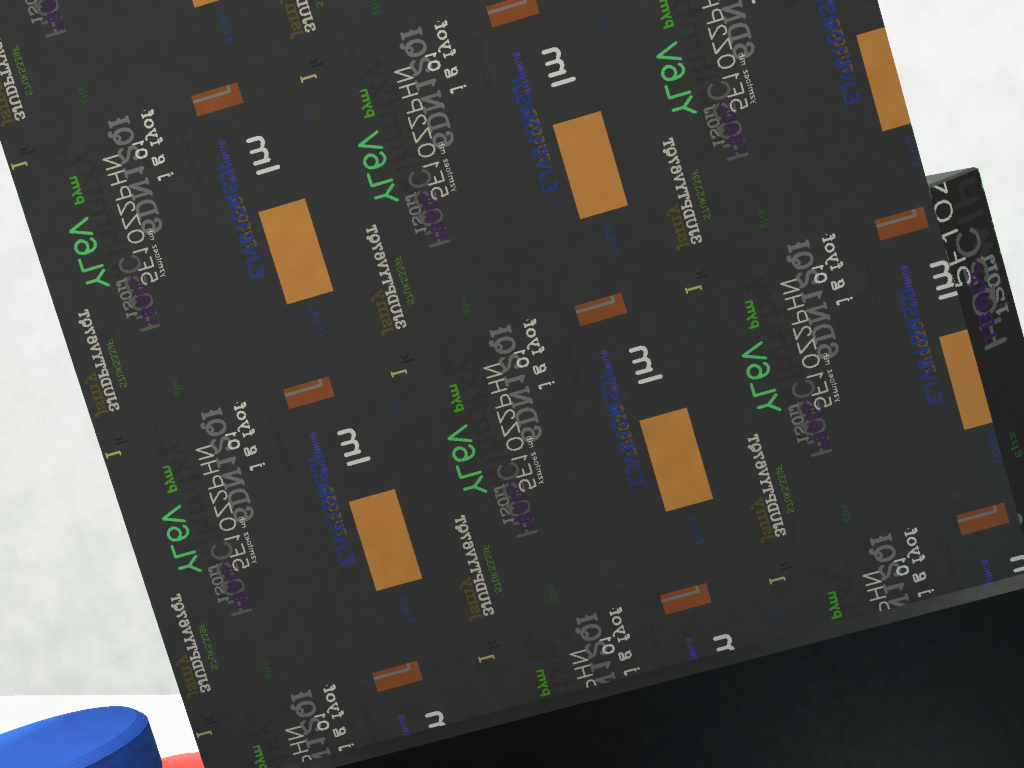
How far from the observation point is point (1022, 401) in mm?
654

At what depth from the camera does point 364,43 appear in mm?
519

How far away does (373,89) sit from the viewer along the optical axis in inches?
20.50

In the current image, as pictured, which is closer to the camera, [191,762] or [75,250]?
[75,250]

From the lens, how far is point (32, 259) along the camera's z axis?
10.996 ft

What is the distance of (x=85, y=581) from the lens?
341.5cm

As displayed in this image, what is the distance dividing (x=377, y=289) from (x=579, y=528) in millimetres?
70

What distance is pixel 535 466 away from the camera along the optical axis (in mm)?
532

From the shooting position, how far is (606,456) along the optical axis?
53.0cm

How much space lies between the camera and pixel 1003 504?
20.66 inches

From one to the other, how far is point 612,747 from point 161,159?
181mm

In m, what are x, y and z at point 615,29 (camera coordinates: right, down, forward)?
(0.022, -0.077, 0.515)

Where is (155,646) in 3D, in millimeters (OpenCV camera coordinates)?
(-516, 380, 3429)

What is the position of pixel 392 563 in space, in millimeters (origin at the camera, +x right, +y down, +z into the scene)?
(-27, 41, 538)

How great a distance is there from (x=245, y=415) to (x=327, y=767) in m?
0.12

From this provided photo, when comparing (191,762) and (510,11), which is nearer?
(510,11)

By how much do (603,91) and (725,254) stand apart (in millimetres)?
45

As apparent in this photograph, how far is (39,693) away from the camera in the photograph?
343.6 centimetres

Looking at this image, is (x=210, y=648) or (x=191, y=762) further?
(x=191, y=762)

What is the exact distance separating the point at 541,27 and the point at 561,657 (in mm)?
142

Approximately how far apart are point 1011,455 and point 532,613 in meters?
0.18
